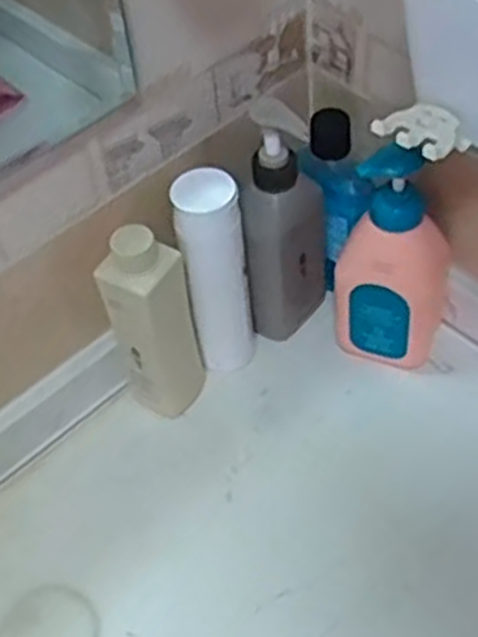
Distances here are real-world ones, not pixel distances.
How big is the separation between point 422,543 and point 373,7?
1.247 feet

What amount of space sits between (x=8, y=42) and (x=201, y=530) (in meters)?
0.658

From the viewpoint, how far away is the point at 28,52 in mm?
1007

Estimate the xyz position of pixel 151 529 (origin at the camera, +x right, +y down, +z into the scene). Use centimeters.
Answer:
(-6.4, 15.5, 64.4)

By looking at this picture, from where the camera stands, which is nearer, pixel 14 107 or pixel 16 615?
pixel 16 615

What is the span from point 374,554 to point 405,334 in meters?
0.167

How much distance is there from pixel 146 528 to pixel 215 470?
0.223 ft

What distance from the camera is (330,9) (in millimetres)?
637

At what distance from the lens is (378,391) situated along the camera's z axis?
0.701m

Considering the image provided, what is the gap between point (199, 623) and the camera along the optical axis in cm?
59.6

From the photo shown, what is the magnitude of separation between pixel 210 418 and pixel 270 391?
5.4 centimetres

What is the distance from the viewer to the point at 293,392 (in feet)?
2.329

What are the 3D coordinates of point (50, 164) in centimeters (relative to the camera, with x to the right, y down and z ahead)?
(-12.0, -9.8, 55.4)

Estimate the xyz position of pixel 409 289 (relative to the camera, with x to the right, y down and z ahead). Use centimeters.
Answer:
(12.6, -2.1, 64.5)

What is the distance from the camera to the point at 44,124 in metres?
0.879

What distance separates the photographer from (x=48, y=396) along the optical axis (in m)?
0.672

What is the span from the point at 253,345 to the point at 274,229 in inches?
4.78

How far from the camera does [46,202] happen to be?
0.568 meters

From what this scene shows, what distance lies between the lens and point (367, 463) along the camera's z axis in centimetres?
66.7

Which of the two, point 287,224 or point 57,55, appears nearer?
point 287,224

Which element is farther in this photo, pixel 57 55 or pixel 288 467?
pixel 57 55
